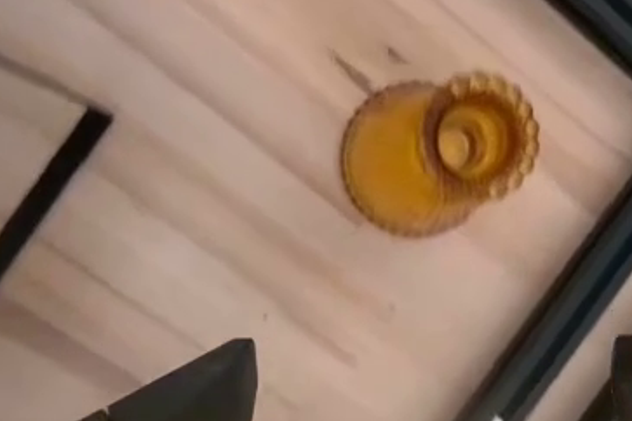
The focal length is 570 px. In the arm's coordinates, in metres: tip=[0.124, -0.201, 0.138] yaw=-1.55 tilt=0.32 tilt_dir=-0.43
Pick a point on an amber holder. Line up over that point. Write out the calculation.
Amber holder: pixel (439, 153)
Going straight down, the gripper lands at: (361, 279)
Gap right in the image ≈ 0.016 m
Gap up in the image ≈ 0.048 m
Image right, in the arm's axes = (cos(yaw), sin(yaw)) = (cos(-1.55), sin(-1.55)) = (0.021, -1.000)
Image up, in the arm's axes = (-sin(yaw), cos(yaw)) = (1.000, 0.021)
Move = gap right * image right + gap up * image up = 0.016 * (0.021, -1.000) + 0.048 * (1.000, 0.021) = (0.048, -0.015) m
New position = tip + move = (0.124, -0.201) + (0.048, -0.015) = (0.172, -0.216) m
Length of the move = sqrt(0.048^2 + (-0.015)^2) = 0.050 m
Already lined up (within 0.02 m)? 0.050 >= 0.02, so no
